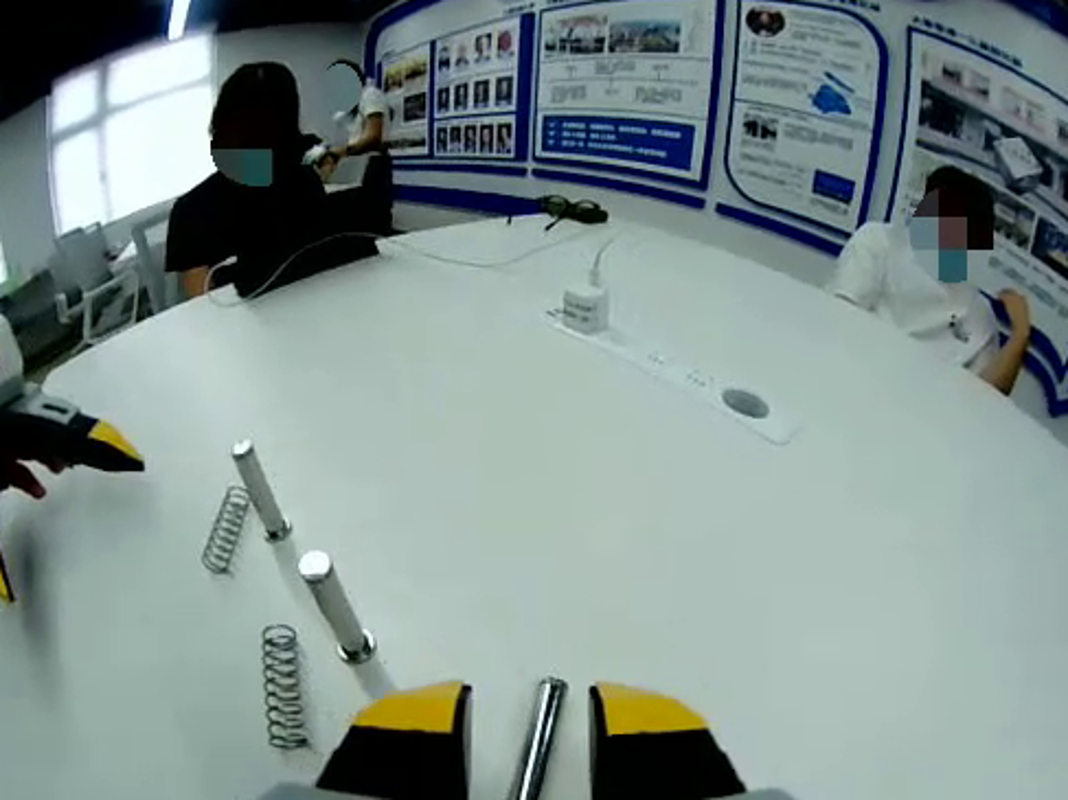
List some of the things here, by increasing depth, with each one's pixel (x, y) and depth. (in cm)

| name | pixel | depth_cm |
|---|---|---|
| metal spring | [286, 720] | 14.3 |
| metal pin | [356, 645] | 16.4 |
| metal pin | [277, 527] | 21.1 |
| metal spring | [224, 535] | 21.1 |
| white power strip | [742, 404] | 33.5 |
| white power adapter | [586, 307] | 39.1 |
| black laptop | [345, 242] | 59.5 |

